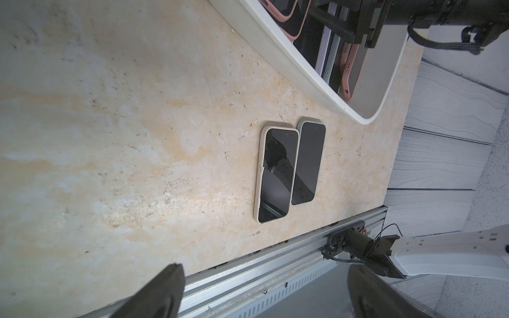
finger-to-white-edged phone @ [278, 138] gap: 20.4 cm
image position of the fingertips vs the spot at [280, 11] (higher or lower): lower
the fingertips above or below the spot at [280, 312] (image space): above
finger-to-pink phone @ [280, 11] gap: 26.2 cm
